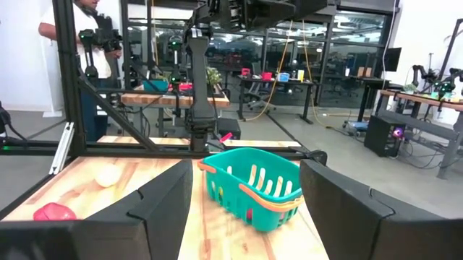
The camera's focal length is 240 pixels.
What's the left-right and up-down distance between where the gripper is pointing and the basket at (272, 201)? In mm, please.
right: 61 / down: 211
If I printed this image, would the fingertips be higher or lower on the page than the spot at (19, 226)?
higher
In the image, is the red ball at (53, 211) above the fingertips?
no
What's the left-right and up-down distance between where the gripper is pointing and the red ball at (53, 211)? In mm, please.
left: 309 / down: 211
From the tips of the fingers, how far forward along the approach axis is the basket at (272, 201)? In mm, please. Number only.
250
